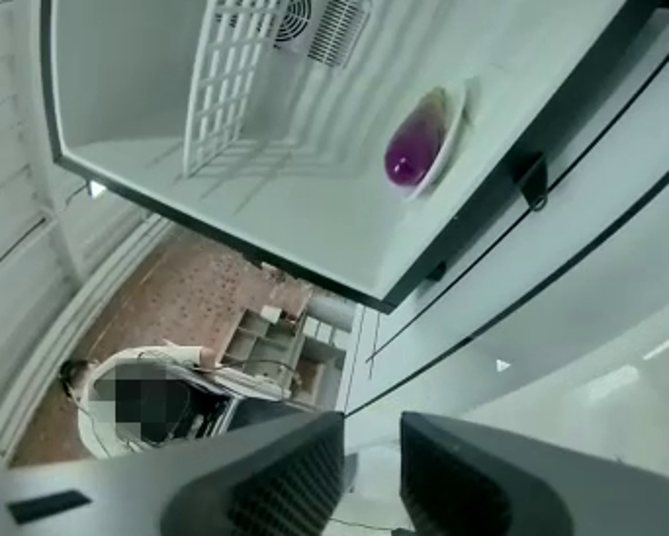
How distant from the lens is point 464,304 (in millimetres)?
254

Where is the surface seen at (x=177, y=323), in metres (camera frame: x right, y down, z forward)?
(-1.647, 0.567, 2.931)

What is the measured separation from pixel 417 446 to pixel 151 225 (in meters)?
3.609

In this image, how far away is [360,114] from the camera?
0.395m

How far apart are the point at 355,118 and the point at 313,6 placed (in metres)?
0.159

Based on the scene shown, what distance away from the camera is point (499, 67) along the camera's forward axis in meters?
0.234

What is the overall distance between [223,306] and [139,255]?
1082mm

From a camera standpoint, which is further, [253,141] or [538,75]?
[253,141]

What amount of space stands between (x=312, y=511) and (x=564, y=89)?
0.871 ft

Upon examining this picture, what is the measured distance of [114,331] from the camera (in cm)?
264.6

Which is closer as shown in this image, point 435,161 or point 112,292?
point 435,161

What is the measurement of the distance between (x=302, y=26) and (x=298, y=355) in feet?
9.554

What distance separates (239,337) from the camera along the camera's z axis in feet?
10.073

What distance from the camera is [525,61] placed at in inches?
7.34

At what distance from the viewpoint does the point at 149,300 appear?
2.947 m

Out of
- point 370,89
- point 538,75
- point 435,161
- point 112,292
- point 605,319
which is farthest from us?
point 112,292

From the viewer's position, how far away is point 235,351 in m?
2.974

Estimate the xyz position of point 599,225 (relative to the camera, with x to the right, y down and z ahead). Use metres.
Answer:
(0.161, -0.027, 0.138)

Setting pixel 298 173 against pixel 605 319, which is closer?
pixel 605 319

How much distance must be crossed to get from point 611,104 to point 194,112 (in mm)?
363

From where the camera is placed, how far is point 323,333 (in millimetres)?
2965

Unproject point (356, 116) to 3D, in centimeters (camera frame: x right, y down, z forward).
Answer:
(2.8, -21.7, 39.7)

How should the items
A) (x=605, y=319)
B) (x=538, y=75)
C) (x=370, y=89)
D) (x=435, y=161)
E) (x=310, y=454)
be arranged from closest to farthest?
(x=310, y=454) → (x=605, y=319) → (x=538, y=75) → (x=435, y=161) → (x=370, y=89)
